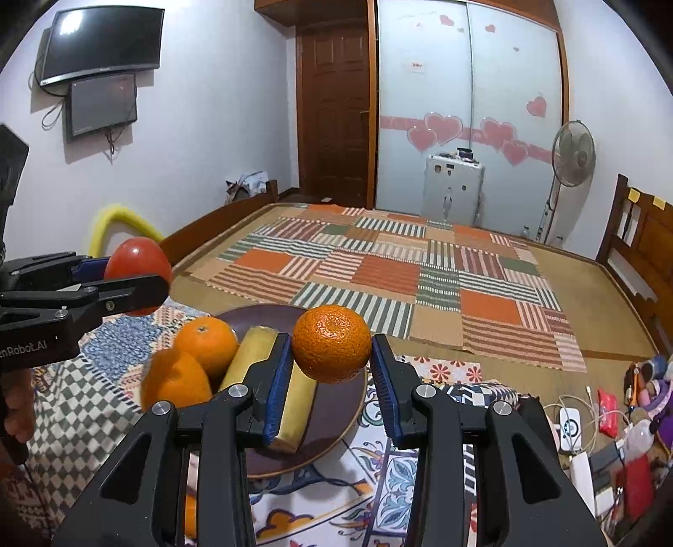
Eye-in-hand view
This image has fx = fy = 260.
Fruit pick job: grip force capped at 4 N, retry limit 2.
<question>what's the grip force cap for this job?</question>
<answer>4 N</answer>
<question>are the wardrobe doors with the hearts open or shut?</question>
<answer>shut</answer>
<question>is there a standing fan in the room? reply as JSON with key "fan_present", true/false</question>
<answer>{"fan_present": true}</answer>
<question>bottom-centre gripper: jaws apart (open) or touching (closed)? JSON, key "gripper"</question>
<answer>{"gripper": "open"}</answer>
<question>Relative to the camera, is the spot at column 173, row 189 nearer than the spot at column 314, row 370? Format: JSON</question>
<answer>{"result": false}</answer>
<question>Of the small orange mandarin seen at column 332, row 343 and the spot at column 127, row 178, which has the smaller depth? Format: JSON</question>
<answer>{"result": "small orange mandarin seen at column 332, row 343"}</answer>
<question>Which of these is closer to the viewer: the patchwork mat seen at column 379, row 265 or the plate seen at column 337, row 417? Format: JSON</question>
<answer>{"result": "plate"}</answer>
